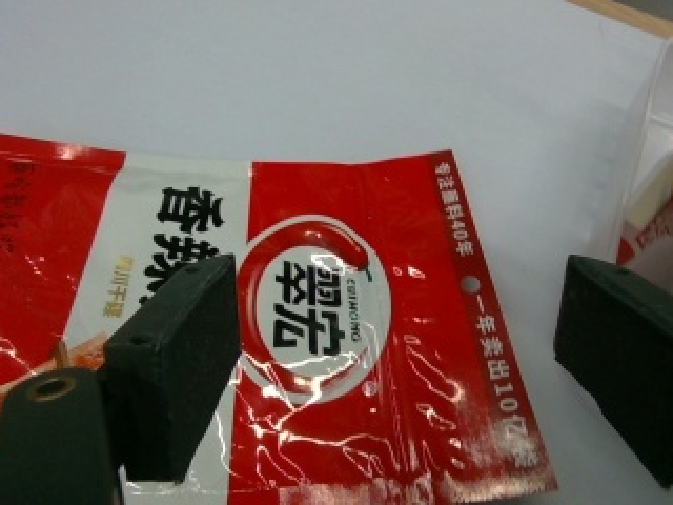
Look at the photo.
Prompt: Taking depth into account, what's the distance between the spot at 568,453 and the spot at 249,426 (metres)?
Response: About 0.116 m.

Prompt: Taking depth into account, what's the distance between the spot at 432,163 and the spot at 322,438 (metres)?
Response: About 0.139 m.

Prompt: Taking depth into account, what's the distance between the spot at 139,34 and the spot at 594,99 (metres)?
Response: About 0.292 m.

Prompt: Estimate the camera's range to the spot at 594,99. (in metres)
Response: It's about 0.292 m away.

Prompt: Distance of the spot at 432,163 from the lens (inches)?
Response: It's 8.9 in away.

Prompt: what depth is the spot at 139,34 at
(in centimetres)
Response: It's 28.3 cm away.

